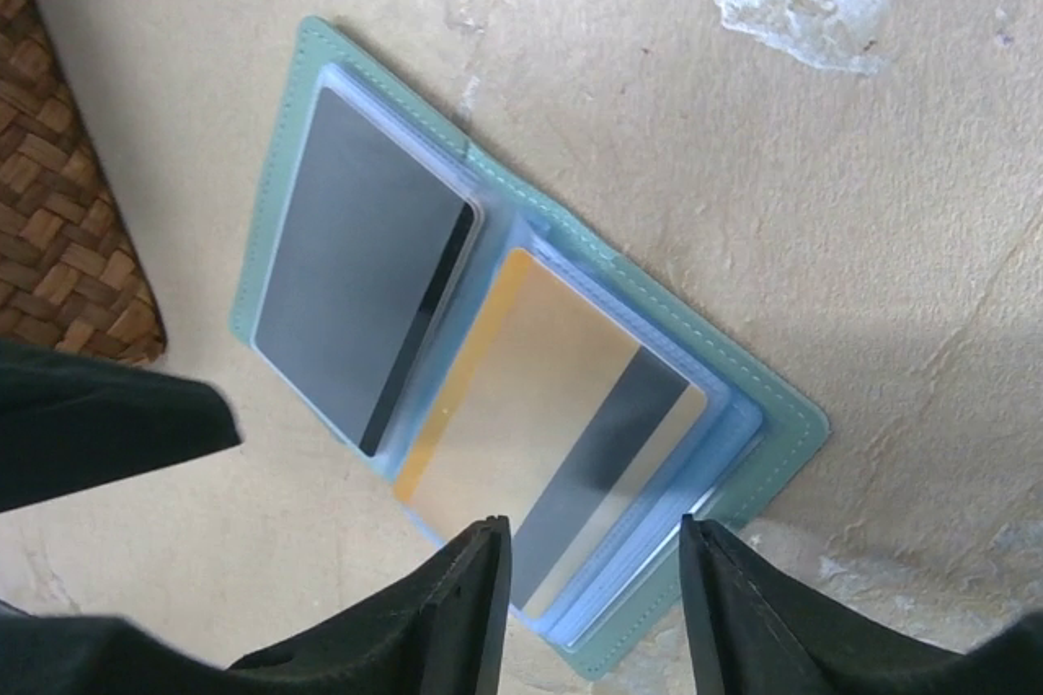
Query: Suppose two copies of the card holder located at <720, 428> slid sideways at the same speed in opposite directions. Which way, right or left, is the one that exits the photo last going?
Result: left
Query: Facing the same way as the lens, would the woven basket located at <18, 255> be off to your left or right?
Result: left
